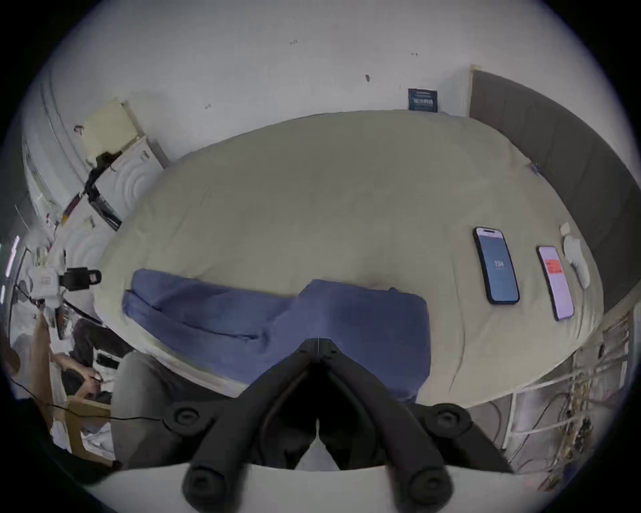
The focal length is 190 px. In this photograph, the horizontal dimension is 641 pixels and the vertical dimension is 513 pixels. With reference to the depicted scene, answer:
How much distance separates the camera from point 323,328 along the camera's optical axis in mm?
219

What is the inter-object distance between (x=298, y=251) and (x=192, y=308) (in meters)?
0.23

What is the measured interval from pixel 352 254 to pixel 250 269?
0.18m

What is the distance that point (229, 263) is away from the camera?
34.8 centimetres

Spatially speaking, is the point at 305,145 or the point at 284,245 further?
the point at 305,145

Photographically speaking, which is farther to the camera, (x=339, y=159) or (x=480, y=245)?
(x=339, y=159)

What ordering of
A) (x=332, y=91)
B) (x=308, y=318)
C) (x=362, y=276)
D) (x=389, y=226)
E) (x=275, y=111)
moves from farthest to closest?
1. (x=275, y=111)
2. (x=332, y=91)
3. (x=389, y=226)
4. (x=362, y=276)
5. (x=308, y=318)

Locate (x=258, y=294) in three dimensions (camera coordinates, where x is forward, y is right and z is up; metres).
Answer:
(0.299, -0.103, -0.061)

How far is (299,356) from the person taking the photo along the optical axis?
0.277ft

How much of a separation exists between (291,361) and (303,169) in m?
0.50

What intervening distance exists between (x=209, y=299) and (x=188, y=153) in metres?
1.43

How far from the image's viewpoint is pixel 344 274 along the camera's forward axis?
293 mm

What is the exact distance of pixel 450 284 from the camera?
249 millimetres

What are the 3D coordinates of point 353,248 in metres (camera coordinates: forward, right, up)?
(0.315, 0.054, 0.013)

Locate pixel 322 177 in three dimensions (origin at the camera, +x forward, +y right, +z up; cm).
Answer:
(44.7, 0.3, 19.8)

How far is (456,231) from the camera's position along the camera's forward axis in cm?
29.2

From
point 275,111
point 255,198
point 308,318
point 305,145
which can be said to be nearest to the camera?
point 308,318

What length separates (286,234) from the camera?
14.18 inches

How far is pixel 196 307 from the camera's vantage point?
0.963 ft

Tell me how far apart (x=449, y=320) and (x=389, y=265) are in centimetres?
12.7

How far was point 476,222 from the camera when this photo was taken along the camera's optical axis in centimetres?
29.1

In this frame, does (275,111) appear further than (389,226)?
Yes

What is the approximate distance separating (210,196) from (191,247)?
0.21m
